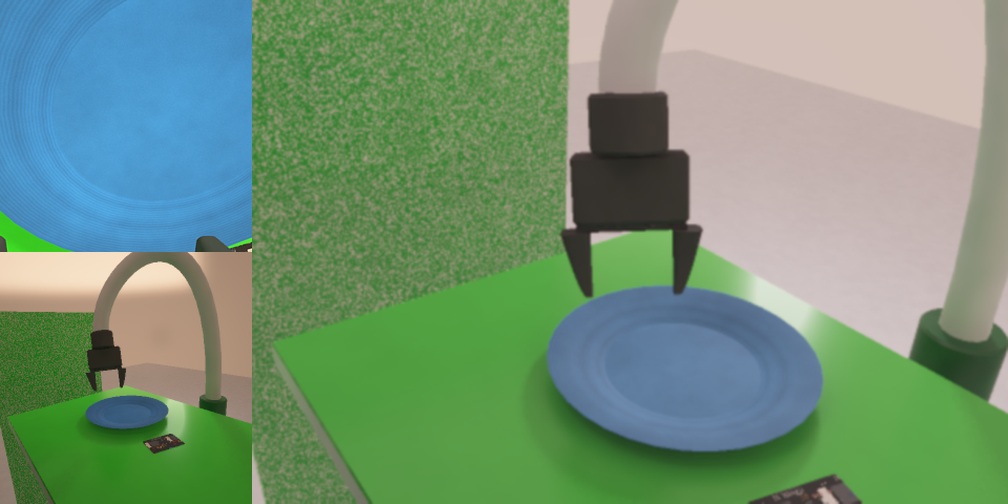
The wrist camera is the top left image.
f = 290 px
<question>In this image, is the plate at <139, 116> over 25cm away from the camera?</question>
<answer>no</answer>
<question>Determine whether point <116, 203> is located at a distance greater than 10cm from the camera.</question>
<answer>yes</answer>
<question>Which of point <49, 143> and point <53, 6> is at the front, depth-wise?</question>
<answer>Going with point <53, 6>.</answer>
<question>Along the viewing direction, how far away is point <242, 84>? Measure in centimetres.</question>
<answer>Looks like 18.0cm.</answer>
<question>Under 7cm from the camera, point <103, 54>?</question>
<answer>no</answer>
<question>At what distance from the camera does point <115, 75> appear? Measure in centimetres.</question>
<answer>Approximately 16.4cm.</answer>
